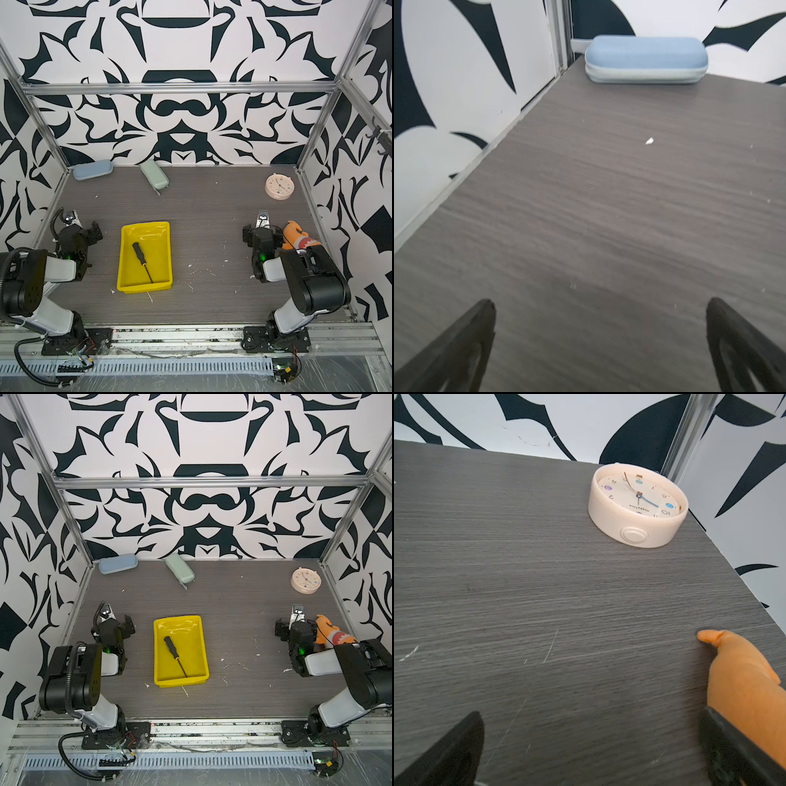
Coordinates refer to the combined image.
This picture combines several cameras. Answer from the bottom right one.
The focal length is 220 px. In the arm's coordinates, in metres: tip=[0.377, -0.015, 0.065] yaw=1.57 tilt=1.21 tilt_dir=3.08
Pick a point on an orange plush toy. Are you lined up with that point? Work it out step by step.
Orange plush toy: pixel (744, 682)
Spot straight below the gripper: (587, 741)
Gap right in the image ≈ 0.088 m
Gap up in the image ≈ 0.023 m
Image right, in the arm's axes = (cos(yaw), sin(yaw)) = (cos(1.57), sin(1.57)) = (0.001, 1.000)
Image up, in the arm's axes = (-sin(yaw), cos(yaw)) = (-1.000, 0.001)
Move = gap right * image right + gap up * image up = 0.088 * (0.001, 1.000) + 0.023 * (-1.000, 0.001) = (-0.023, 0.088) m
Goal = tip + move = (0.377, -0.015) + (-0.023, 0.088) = (0.354, 0.073) m
Length of the move = sqrt((-0.023)^2 + 0.088^2) = 0.091 m
Lined up (within 0.02 m)? 0.091 >= 0.02, so no
